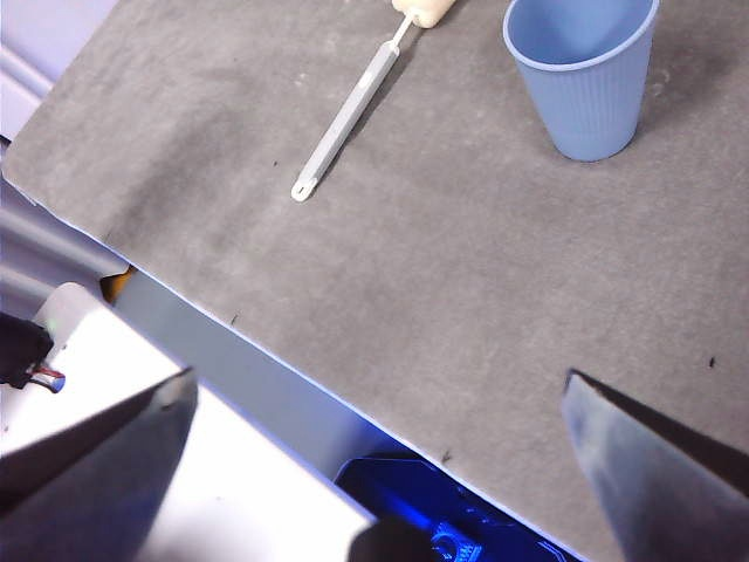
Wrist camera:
Q1. After rotating the picture half a turn, is the brush at (357, 105) on the left or right of the cup at (582, 73)?
A1. right

Q2. In a horizontally flipped copy of this photo, is the cup at (582, 73) to the right or left of the brush at (357, 105)?
A2. left

Q3. Would the brush at (357, 105) need a longer hook than the cup at (582, 73) to pull it in to the camera?
A3. yes

